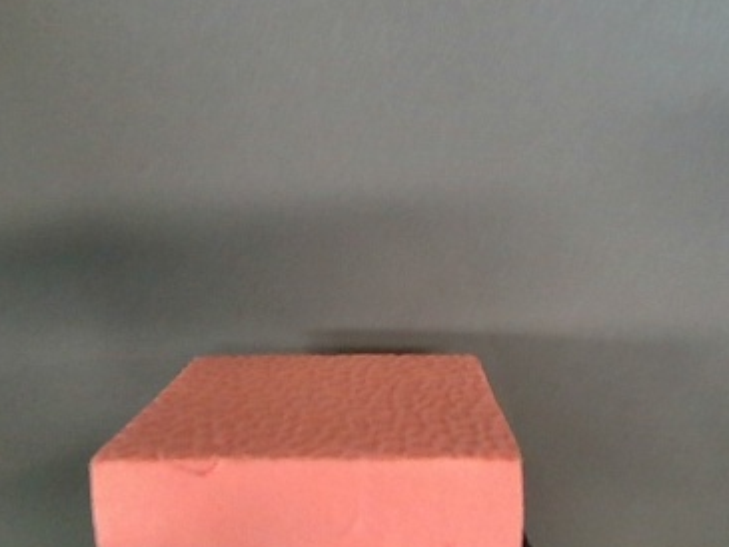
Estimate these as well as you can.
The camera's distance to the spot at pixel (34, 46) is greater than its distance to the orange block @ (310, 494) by 8 cm.
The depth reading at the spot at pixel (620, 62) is 17 cm.
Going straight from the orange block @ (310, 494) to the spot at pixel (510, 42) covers 11 cm.
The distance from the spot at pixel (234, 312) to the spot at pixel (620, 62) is 11 cm.
